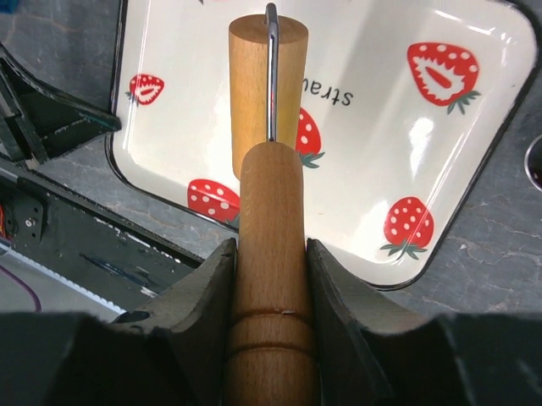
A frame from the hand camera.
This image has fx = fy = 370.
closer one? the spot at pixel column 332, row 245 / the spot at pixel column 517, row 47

The spot at pixel column 517, row 47.

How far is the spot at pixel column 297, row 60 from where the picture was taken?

It's 18.0 centimeters away.

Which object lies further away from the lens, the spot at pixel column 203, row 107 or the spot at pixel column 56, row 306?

The spot at pixel column 56, row 306 lies farther out.

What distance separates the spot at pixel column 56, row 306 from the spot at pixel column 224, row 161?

That's roughly 36.2 centimeters.

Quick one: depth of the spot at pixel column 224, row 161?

The depth is 38.0 centimeters.

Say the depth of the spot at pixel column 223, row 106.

I'd estimate 35.9 centimeters.

